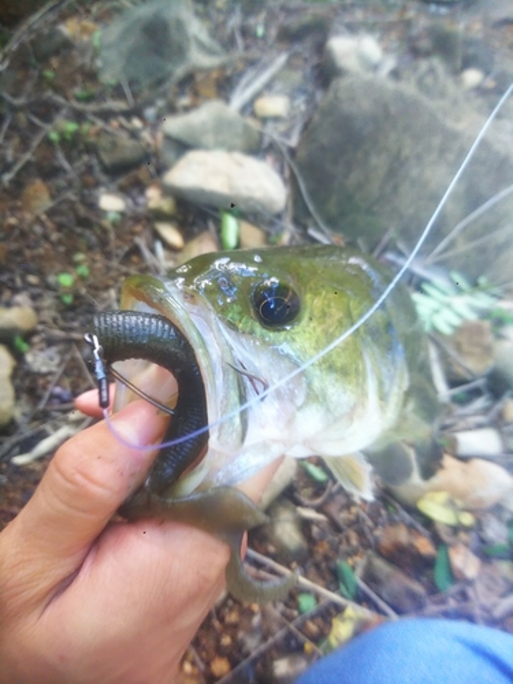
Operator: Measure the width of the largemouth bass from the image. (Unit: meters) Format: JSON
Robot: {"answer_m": 0.092}
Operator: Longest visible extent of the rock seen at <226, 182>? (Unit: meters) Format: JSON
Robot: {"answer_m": 0.079}
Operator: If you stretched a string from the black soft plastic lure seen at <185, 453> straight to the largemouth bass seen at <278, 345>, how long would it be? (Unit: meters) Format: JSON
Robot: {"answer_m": 0.044}
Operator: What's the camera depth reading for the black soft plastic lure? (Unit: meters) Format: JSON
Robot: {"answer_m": 0.191}
